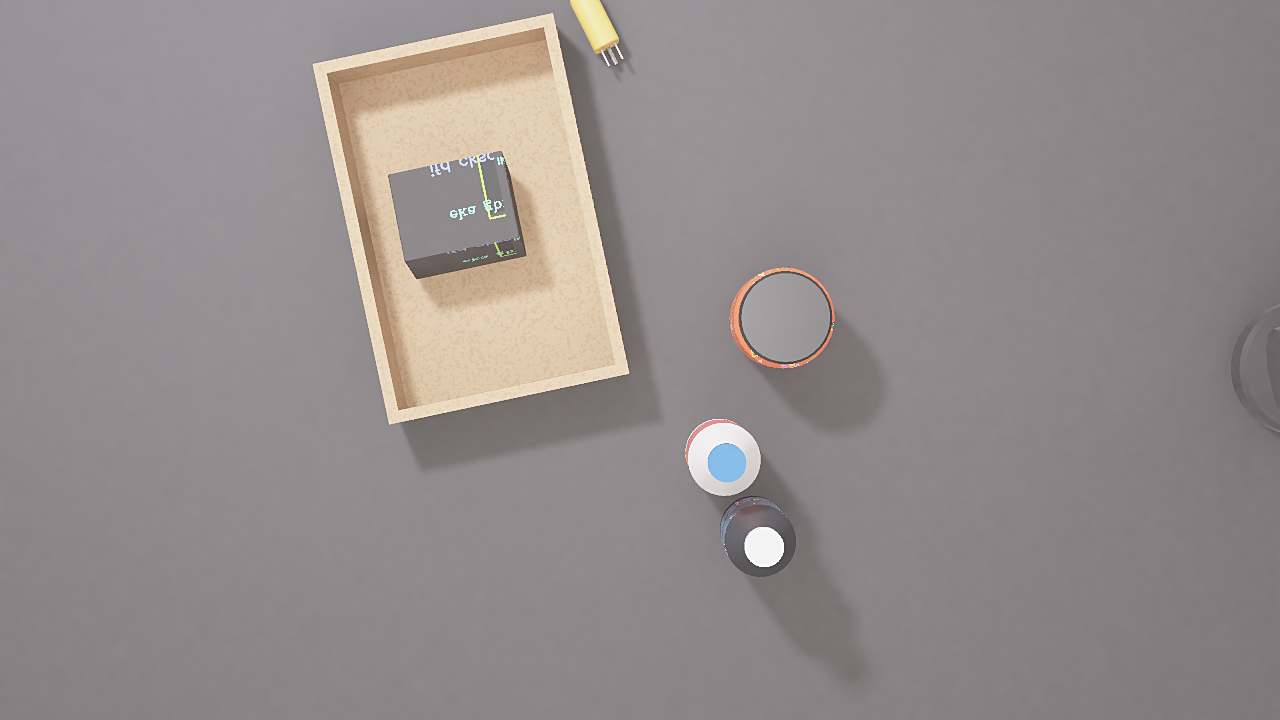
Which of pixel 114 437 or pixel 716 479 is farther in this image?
pixel 114 437

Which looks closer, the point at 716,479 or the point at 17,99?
the point at 716,479

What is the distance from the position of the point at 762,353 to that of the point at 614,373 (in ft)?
0.409

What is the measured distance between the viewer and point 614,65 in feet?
6.091

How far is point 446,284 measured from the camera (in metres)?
1.868

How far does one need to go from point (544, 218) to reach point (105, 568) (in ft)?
1.564

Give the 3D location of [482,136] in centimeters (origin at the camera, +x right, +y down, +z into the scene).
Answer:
(-13.3, -18.9, 186.7)

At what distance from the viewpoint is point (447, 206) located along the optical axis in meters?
1.794

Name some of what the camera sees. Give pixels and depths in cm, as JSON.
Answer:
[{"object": "charger", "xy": [597, 27], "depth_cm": 183.4}, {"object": "bottle", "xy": [757, 536], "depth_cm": 170.0}]

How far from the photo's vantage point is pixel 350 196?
5.891ft

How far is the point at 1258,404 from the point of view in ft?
6.026

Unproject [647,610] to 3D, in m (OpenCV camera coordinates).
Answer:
(0.006, 0.213, 1.873)

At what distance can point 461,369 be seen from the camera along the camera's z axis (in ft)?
6.130

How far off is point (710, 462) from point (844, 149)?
331mm

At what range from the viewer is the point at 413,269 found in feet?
5.967

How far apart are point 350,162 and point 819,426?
1.484 ft

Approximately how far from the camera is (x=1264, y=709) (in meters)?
1.873
